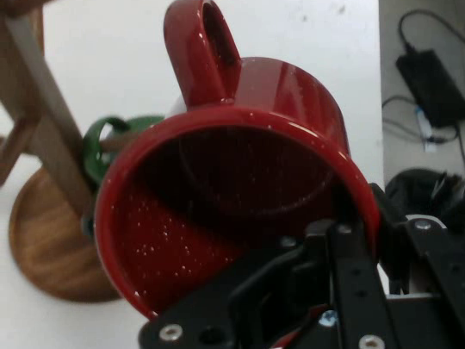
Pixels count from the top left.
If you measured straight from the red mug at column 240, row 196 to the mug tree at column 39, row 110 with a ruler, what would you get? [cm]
11.7

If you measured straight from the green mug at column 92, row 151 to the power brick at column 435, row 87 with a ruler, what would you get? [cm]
96.8

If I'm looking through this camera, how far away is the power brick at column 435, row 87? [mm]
1158

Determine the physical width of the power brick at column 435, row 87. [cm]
9.6

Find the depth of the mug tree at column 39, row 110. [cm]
26.7

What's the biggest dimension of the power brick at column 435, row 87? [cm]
19.6

